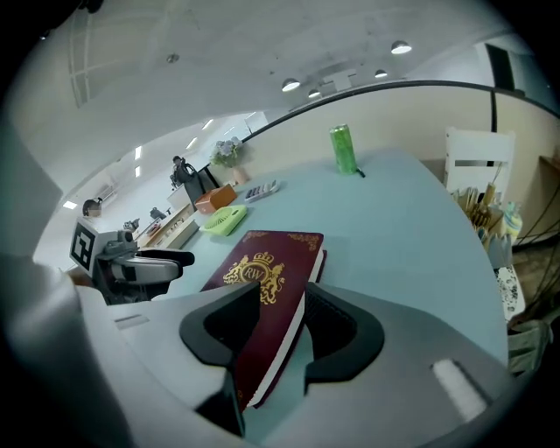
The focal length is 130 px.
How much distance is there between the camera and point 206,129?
15.766 feet

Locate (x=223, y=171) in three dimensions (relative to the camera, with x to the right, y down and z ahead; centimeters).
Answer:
(-45.0, -35.6, 94.4)

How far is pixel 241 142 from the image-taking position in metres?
0.672

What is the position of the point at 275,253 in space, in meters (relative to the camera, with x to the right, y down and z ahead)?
(-0.009, 0.050, 0.182)

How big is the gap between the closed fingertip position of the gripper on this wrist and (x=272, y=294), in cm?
4.4

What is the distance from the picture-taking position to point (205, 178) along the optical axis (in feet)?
3.468

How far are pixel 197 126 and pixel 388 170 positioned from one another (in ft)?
21.088

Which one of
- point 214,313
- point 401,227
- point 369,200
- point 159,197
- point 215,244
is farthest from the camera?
point 159,197

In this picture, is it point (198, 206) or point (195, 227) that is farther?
point (198, 206)

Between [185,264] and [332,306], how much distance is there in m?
0.245

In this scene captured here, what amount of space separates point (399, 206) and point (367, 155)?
35.5 centimetres

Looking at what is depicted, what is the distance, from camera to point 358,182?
32.4 centimetres

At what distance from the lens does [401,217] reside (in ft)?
0.609

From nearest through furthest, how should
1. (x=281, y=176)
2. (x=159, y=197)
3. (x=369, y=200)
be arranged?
(x=369, y=200)
(x=281, y=176)
(x=159, y=197)

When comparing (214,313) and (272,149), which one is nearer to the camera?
(214,313)

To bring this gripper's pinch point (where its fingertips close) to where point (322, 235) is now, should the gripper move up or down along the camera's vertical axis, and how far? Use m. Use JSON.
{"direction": "up", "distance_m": 0.028}

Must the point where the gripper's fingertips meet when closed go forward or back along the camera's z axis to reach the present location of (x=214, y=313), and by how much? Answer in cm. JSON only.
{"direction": "back", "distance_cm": 5.6}

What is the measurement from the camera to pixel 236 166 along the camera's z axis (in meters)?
0.809

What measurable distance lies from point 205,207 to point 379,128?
884mm

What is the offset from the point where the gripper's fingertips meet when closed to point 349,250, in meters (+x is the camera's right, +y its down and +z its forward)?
(0.113, -0.002, 0.082)

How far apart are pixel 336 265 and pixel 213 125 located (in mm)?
6969

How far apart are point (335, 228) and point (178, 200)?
7.365 ft

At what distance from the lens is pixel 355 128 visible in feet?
1.469

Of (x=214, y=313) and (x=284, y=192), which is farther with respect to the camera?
(x=284, y=192)

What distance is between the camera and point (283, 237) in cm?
20.0

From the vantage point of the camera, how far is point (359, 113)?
402 mm

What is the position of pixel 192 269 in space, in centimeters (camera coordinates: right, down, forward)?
(-24.9, 14.5, 31.5)
